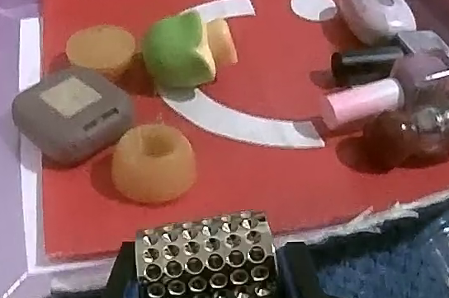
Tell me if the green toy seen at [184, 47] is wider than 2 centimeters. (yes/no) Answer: Yes.
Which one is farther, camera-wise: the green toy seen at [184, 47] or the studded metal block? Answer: Probably the green toy.
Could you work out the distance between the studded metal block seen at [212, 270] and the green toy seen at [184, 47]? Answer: I'd say 16.4 centimeters.
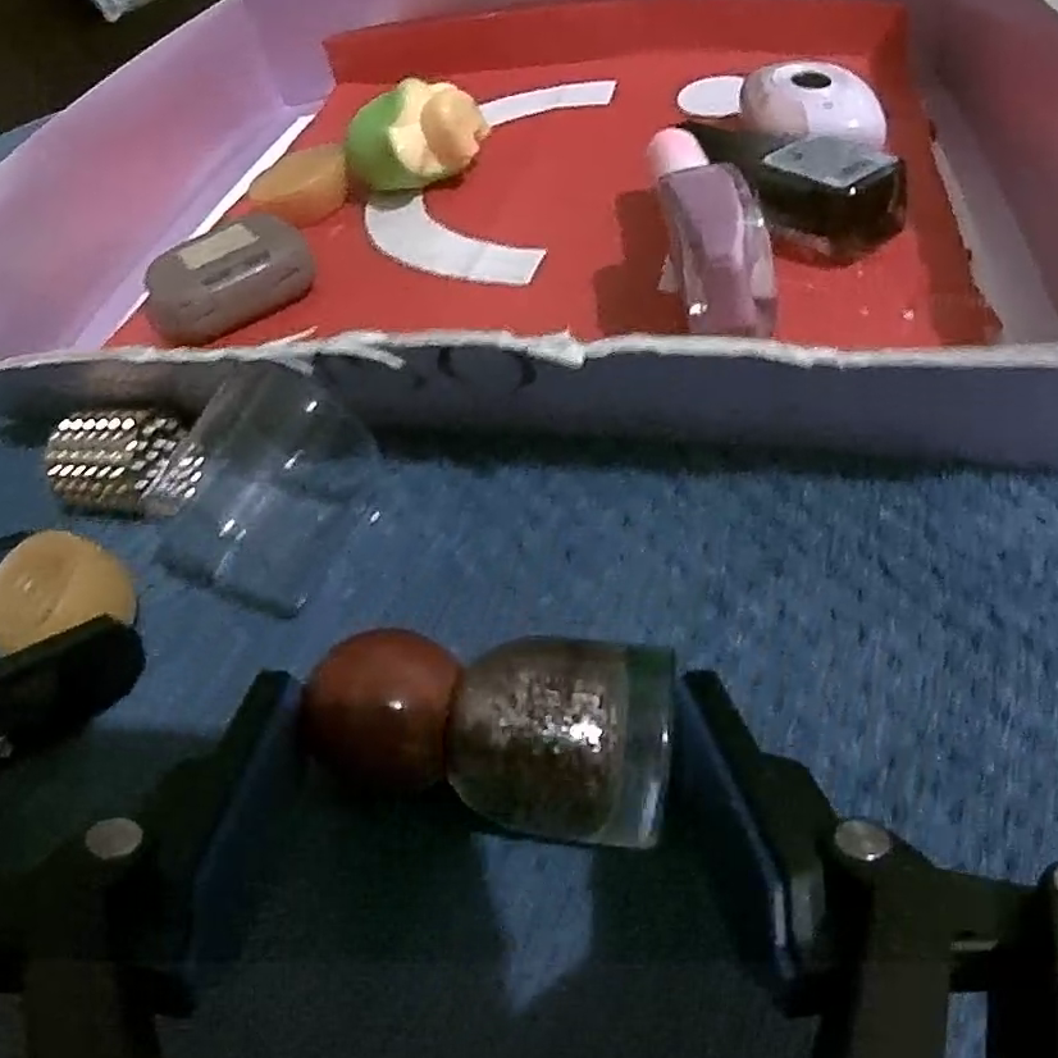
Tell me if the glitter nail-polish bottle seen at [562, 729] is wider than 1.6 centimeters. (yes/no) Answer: Yes.
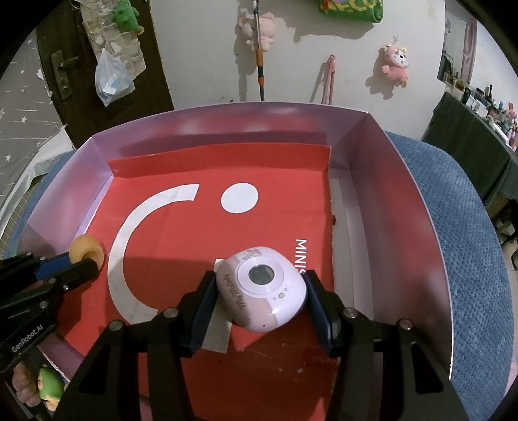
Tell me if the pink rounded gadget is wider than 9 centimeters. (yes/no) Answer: No.
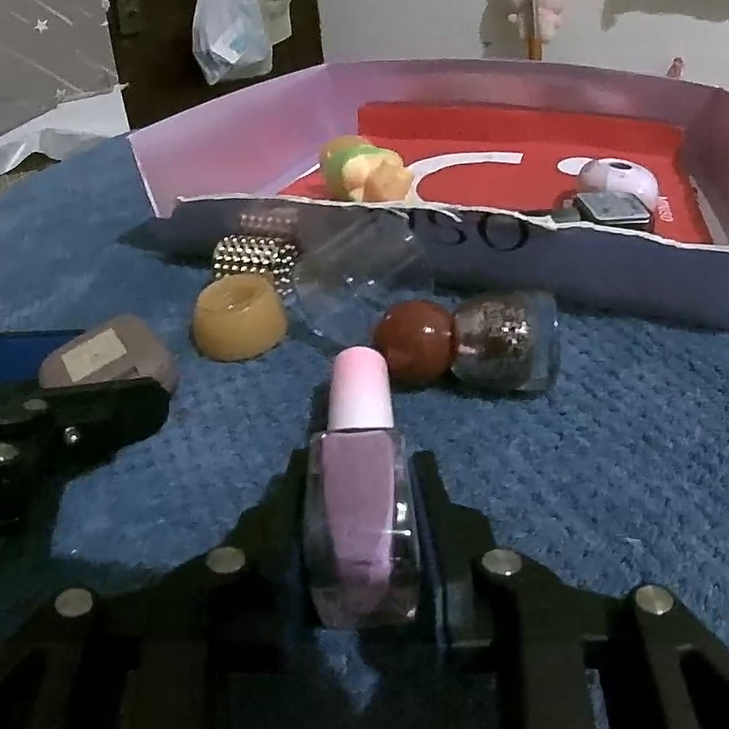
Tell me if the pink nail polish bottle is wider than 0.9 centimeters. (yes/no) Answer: Yes.
